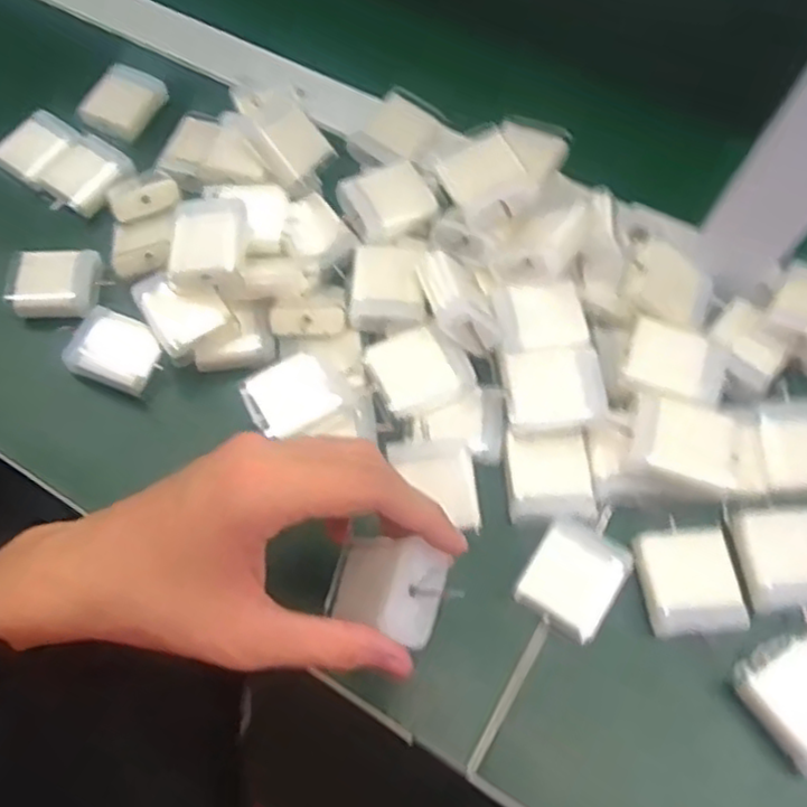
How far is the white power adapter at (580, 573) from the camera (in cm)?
37.2
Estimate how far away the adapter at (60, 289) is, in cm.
46.7
